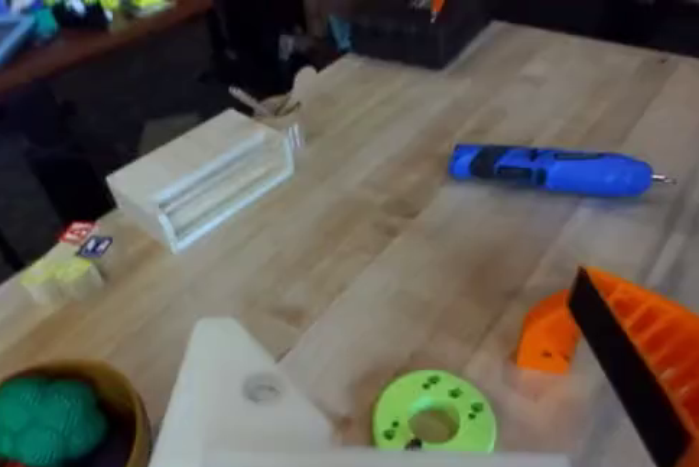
width (the blue screwdriver) (centimetres) = 4.7
physical length of the blue screwdriver (centimetres) = 23.2
nearest pick (the blue screwdriver, the lime-green disc) = lime-green disc
straight-line distance the lime-green disc at column 432, row 412 to the blue screwdriver at column 549, row 171 (centimetres) = 31.2
